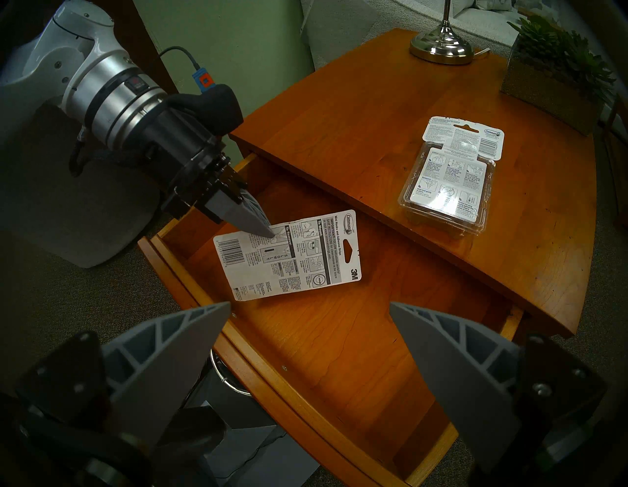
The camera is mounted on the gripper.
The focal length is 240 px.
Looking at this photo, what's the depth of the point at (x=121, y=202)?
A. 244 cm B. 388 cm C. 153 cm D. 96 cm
D.
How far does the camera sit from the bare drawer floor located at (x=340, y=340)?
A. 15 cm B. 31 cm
B.
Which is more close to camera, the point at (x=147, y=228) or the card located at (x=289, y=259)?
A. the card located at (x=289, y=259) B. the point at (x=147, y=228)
A.
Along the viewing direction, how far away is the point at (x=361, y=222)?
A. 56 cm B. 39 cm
B.
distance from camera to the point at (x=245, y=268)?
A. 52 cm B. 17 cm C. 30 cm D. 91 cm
C.
